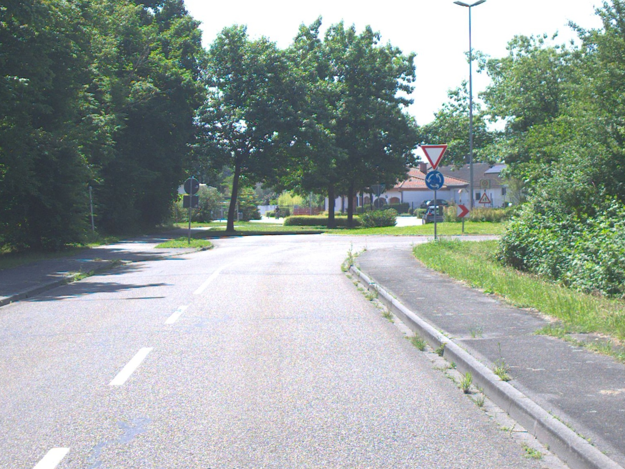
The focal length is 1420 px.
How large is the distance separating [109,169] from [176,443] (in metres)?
47.7

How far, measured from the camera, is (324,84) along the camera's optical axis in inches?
2917

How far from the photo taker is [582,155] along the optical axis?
1342 inches

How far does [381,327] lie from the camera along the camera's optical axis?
57.5ft

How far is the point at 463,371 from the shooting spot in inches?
518

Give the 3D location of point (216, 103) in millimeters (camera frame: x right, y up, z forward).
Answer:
(-4764, 6442, 70338)

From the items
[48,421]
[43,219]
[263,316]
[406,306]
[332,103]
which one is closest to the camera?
[48,421]

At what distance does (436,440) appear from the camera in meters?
9.23

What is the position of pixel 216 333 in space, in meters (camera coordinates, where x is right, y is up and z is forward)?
(-1.11, -1.14, 16.38)

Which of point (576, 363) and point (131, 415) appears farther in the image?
point (576, 363)

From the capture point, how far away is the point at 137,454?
857 cm

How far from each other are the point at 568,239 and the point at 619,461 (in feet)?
81.7

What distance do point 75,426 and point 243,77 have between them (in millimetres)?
67077

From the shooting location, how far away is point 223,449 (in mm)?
8667

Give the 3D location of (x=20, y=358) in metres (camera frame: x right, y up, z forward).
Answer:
(-2.92, -1.23, 14.23)

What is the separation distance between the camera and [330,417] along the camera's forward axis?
10227 millimetres

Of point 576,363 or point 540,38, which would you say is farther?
point 540,38

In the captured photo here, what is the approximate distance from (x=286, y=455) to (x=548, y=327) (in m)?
7.74

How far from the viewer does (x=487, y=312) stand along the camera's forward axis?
18.0 meters

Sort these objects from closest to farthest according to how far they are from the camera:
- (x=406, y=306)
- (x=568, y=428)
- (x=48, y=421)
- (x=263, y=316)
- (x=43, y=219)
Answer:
(x=568, y=428) → (x=48, y=421) → (x=263, y=316) → (x=406, y=306) → (x=43, y=219)

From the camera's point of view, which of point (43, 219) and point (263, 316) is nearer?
point (263, 316)

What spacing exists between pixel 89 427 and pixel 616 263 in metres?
21.1

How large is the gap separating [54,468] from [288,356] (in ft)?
20.6
